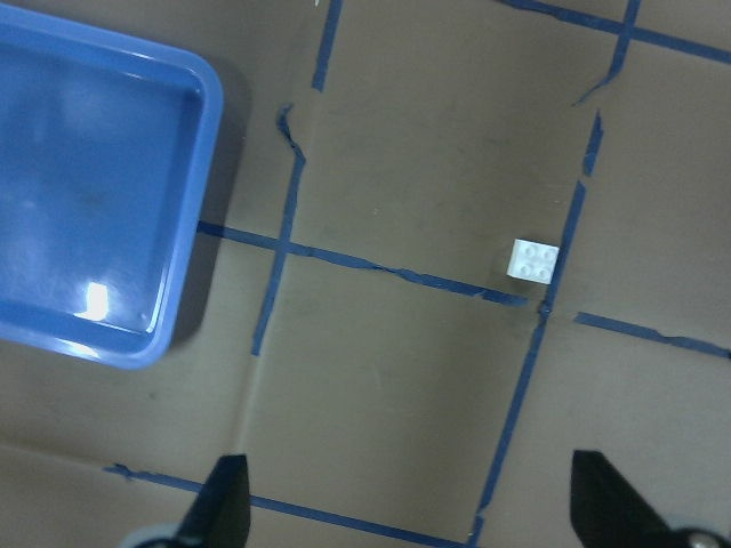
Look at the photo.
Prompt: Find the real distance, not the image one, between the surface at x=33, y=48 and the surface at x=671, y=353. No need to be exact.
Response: 61 centimetres

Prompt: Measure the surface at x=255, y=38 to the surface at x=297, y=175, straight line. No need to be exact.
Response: 12 centimetres

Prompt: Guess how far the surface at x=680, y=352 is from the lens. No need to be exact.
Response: 47 centimetres

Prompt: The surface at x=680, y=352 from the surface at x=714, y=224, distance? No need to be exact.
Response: 12 centimetres

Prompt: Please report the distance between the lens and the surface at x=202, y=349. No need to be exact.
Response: 47 centimetres

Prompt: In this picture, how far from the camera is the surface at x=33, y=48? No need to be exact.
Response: 43 centimetres

